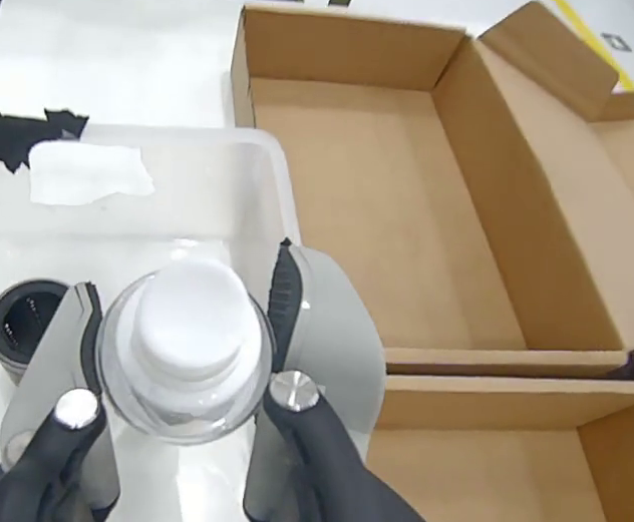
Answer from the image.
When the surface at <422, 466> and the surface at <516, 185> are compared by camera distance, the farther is the surface at <516, 185>.
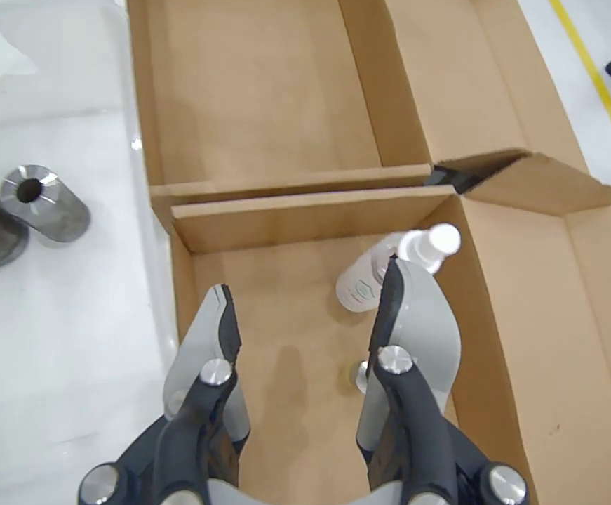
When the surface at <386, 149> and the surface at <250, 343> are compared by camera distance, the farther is the surface at <386, 149>.
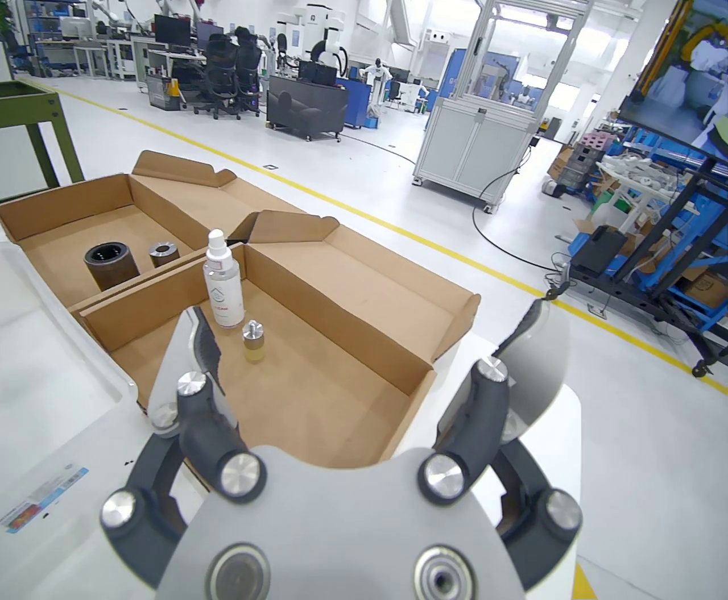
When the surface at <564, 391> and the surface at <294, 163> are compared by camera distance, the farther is the surface at <294, 163>.
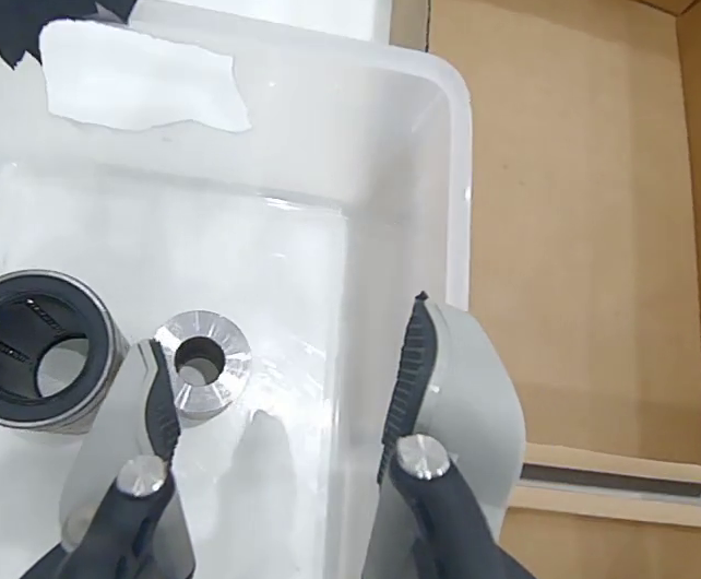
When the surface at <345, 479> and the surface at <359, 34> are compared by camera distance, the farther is the surface at <359, 34>.
